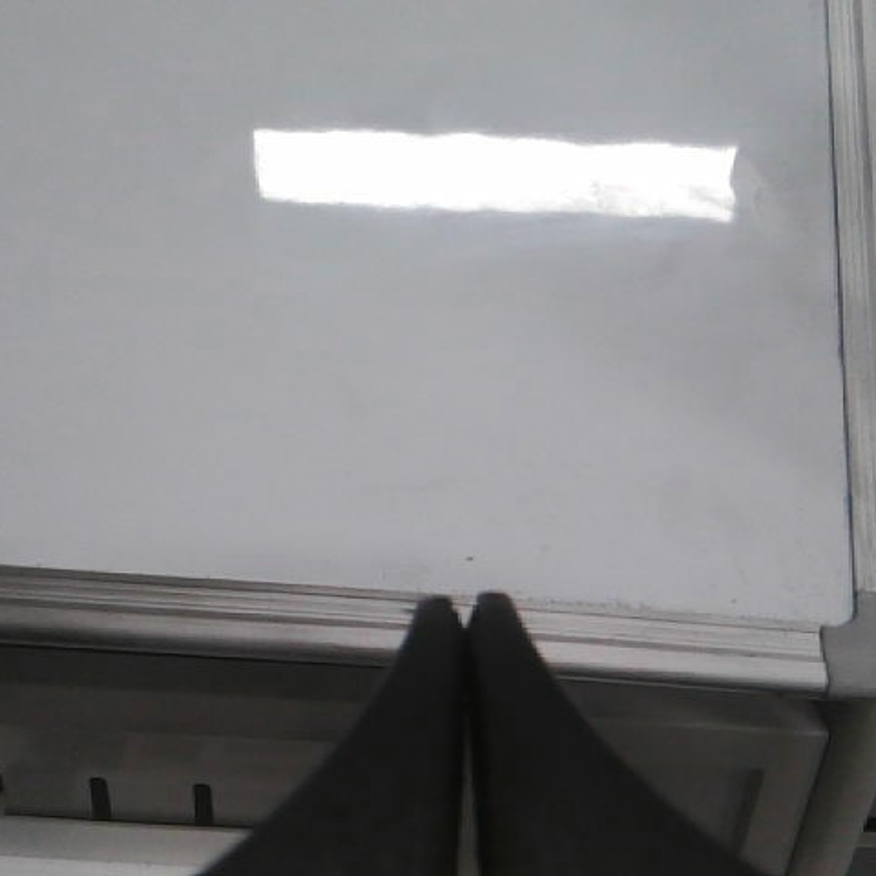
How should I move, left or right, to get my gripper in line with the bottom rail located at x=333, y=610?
left
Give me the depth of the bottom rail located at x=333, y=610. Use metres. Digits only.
0.265
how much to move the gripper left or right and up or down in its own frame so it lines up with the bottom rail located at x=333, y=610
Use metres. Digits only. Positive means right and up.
-0.038, -0.075
